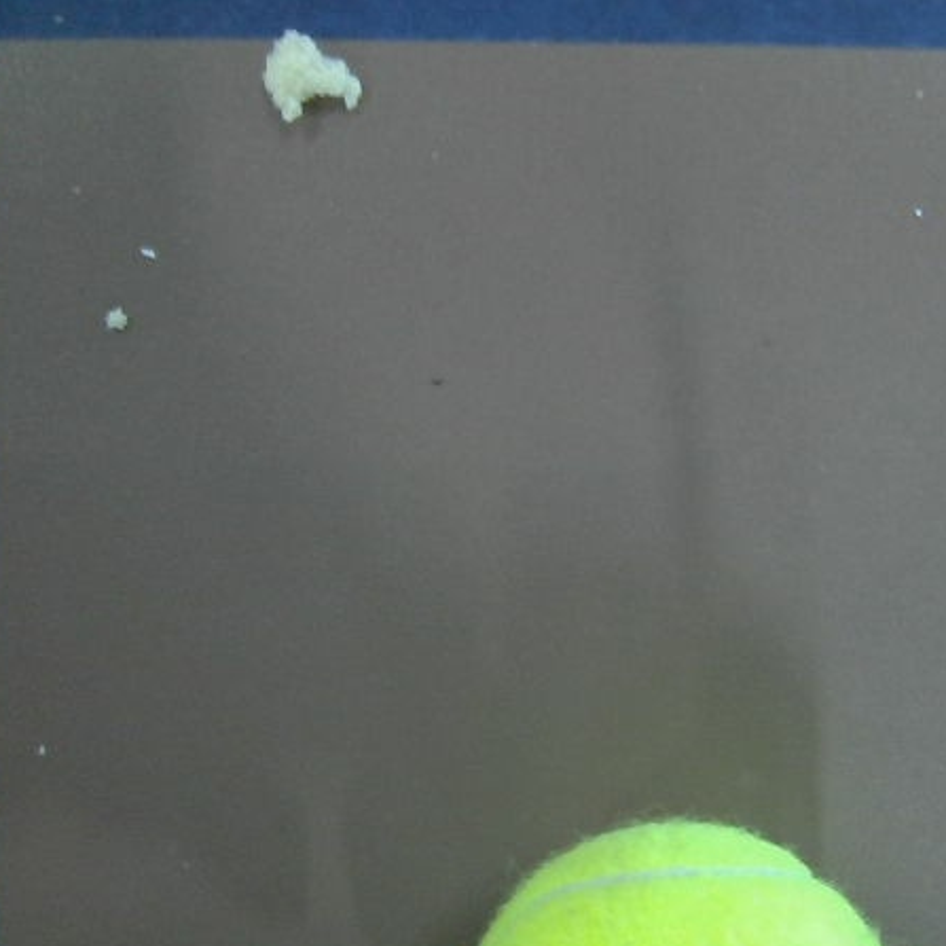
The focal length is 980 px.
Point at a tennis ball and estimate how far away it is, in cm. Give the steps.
Position in the image: (663, 915)
Opposite edges: (498, 916), (860, 916)
Size in pixels = 860 - 498 = 362 px
Real size ≈ 5.6 cm
Depth = focal length * real size / size in pixels = 980 * 5.6 / 362 = 15.2 cm
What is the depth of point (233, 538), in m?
0.177
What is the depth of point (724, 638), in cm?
17.8
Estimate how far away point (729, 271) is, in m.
0.176
